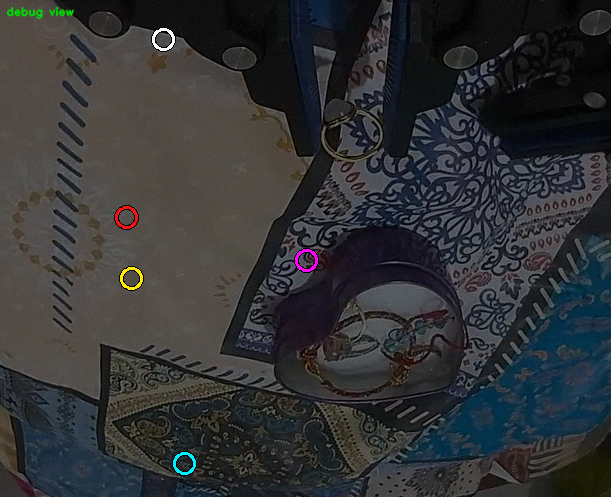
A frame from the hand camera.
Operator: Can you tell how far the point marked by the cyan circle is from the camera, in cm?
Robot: Its depth is about 32.0 cm.
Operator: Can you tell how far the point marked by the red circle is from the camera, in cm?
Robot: Maybe 19.8 cm.
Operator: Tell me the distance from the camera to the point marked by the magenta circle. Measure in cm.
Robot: Maybe 20.6 cm.
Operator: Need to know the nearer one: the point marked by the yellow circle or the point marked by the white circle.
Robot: Pretty sure it's the point marked by the white circle.
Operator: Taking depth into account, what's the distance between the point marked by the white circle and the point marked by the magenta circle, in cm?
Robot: It's about 11.9 cm.
